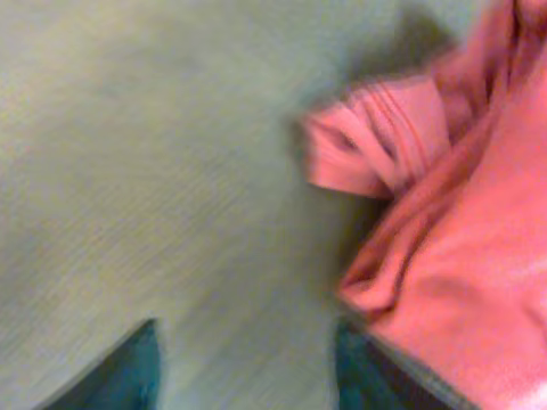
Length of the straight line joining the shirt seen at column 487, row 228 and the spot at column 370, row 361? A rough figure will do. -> Approx. 5 inches
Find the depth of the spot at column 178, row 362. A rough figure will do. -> Approx. 7 inches
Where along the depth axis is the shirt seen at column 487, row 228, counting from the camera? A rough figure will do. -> Approx. 7 inches
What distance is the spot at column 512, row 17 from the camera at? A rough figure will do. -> Approx. 7 inches
